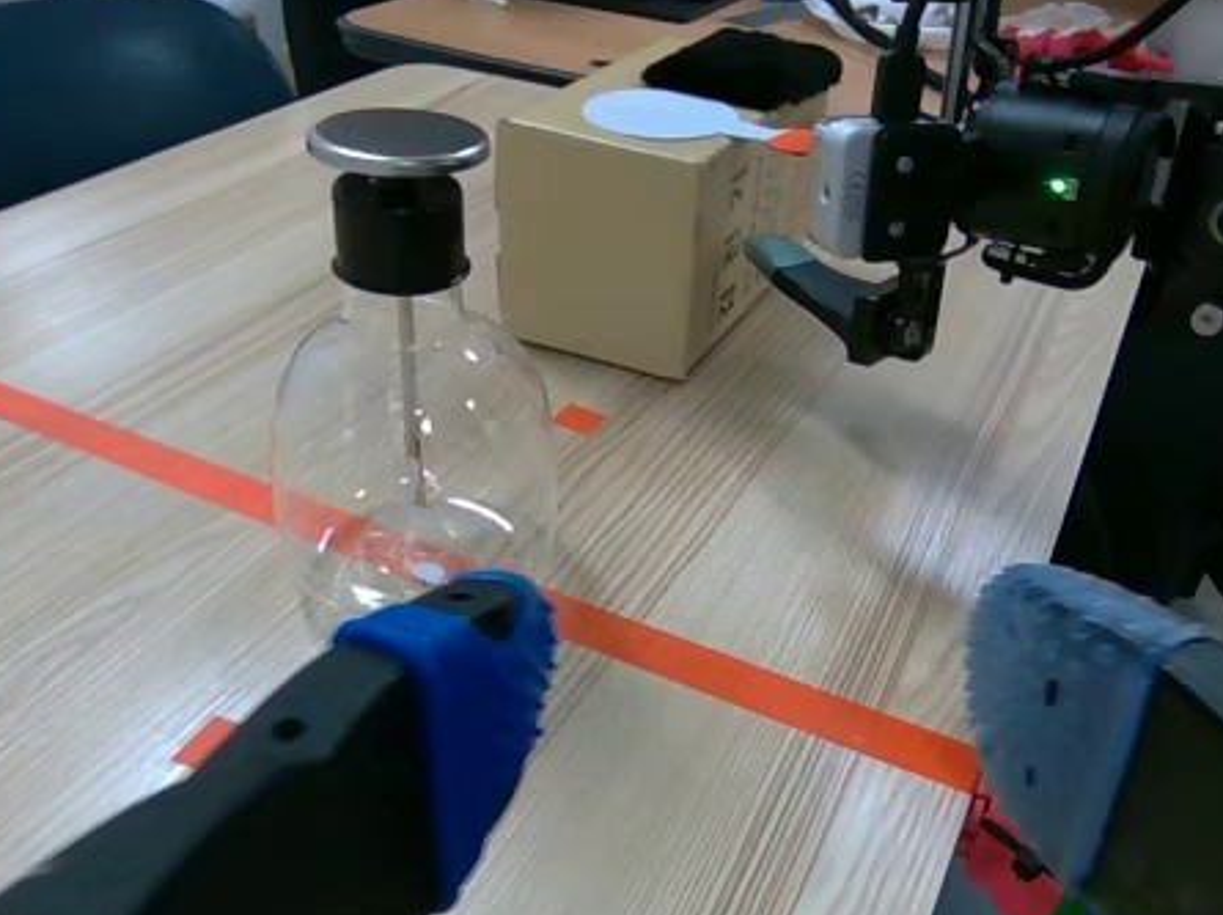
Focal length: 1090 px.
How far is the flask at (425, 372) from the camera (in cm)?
34.0
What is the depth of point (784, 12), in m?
1.09
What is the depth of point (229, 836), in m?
0.08
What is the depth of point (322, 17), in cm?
125.6
